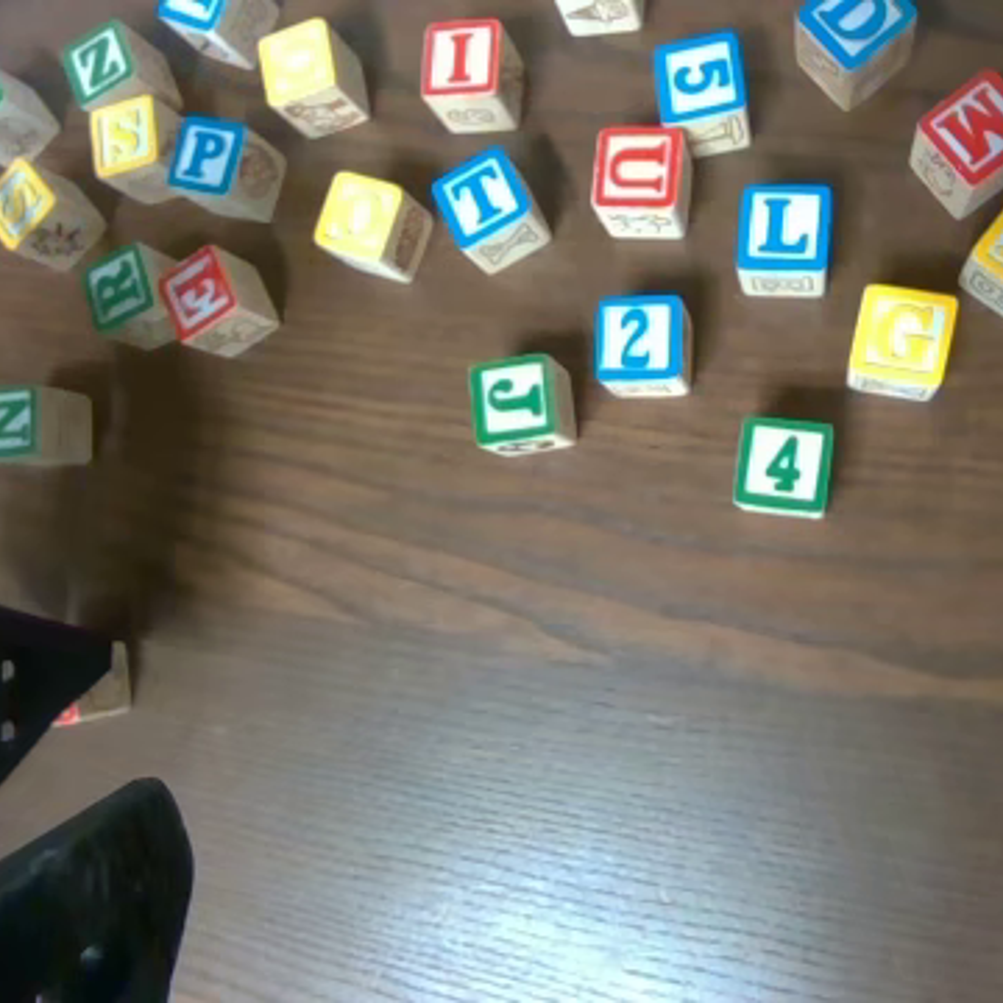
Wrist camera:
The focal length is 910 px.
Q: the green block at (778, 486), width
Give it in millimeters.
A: 29mm
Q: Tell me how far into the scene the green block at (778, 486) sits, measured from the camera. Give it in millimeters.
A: 301mm
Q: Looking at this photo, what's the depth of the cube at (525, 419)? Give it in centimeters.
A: 32cm
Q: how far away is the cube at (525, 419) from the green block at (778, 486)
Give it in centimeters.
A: 9cm
